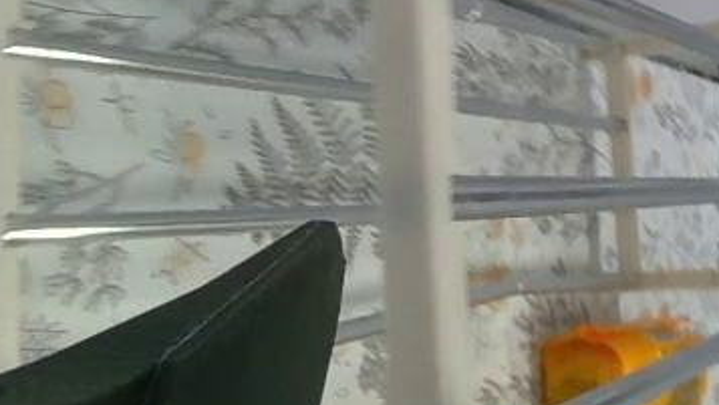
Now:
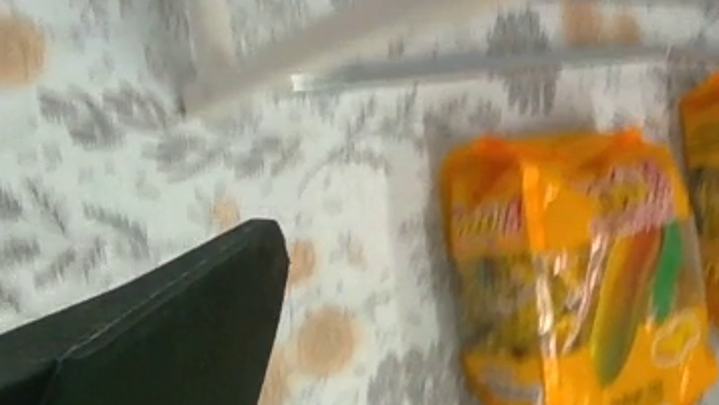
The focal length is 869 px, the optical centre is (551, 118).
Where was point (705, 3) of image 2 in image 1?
[558, 222]
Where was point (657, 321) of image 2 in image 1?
out of view
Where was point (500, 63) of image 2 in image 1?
[374, 367]
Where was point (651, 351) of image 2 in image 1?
out of view
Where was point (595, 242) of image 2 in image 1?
out of view
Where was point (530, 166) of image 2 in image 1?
out of view
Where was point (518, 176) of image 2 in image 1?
out of view
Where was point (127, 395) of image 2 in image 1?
on the gripper
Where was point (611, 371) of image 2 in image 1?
out of view
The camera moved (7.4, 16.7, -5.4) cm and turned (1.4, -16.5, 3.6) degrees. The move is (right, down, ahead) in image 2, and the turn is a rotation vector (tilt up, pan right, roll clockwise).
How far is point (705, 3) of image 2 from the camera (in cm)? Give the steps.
Match in image 1: (558, 222)
Lens distortion: small
With the camera's turn undone = (558, 222) rotated by (-1.4, 16.5, -3.6) degrees = (824, 240)
Disparity in y = 240 - 3 = 237 px
Pixels from centre = 240 - 118 = 122 px
Depth = (focal length * move down - pixels from centre * move ahead) / disparity = (869 * 16.7 - 122 * (-5.4)) / 237 = (14512.3 - (-658.8)) / 237 = 15171.1 / 237 = 64.0 cm
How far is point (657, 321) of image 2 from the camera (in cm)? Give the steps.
Match in image 1: out of view, so can't triangulate
Depth: about 44.6 cm
